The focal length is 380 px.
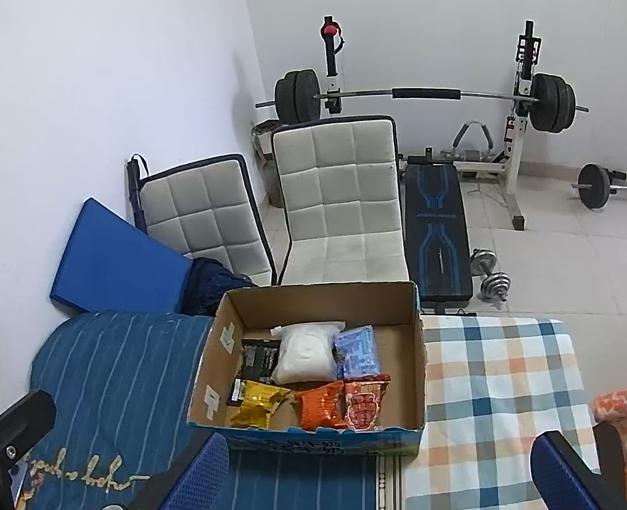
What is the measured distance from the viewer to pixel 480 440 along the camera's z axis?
47.2cm

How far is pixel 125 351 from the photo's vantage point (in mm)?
724

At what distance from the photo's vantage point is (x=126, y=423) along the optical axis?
607 mm

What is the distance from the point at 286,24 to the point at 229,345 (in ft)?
6.221

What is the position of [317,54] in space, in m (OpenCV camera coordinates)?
(-0.023, -1.146, 1.956)

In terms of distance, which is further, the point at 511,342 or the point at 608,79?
the point at 608,79

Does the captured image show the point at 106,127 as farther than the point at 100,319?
Yes

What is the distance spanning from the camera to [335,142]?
117.3 centimetres

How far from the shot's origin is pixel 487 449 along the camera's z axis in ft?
1.503

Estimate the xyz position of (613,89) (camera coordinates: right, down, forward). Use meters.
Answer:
(1.701, -1.128, 1.613)

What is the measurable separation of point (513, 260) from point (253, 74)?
175.3 cm

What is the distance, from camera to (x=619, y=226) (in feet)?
5.746

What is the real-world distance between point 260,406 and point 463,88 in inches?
80.34

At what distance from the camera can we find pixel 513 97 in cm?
161.2

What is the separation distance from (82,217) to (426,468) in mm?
991

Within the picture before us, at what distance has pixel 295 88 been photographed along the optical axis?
1.735 meters
